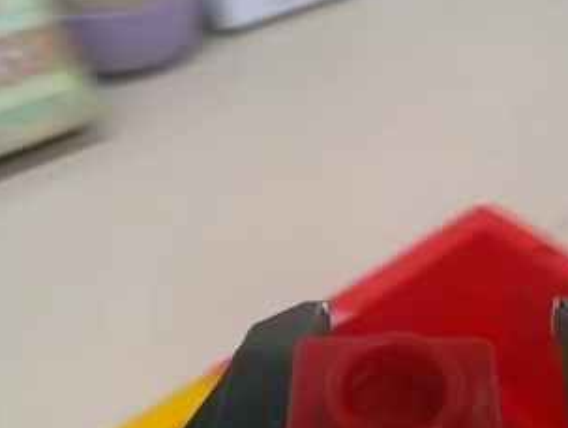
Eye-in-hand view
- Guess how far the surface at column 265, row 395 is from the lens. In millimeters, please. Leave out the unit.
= 77
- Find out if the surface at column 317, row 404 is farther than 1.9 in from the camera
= yes
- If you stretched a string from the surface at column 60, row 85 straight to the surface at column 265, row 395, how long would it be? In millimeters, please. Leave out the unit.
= 410
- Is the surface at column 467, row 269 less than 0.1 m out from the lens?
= no
